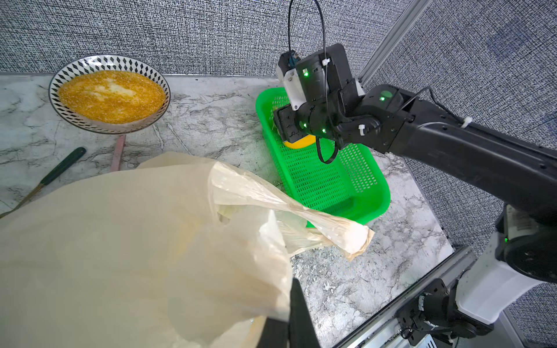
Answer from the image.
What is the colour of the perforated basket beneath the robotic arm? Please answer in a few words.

Bright green

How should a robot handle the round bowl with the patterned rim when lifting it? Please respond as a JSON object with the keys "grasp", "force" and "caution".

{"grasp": "hold it securely by the rim", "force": "gentle but firm", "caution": "keep it level and avoid knocking it against hard surfaces, as it may be breakable"}

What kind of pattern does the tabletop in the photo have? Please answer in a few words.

A marble-like pattern

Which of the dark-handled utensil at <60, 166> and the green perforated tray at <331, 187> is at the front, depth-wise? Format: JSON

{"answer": "dark-handled utensil"}

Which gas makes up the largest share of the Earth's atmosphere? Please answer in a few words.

Nitrogen

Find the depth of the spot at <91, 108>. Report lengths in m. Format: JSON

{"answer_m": 0.374}

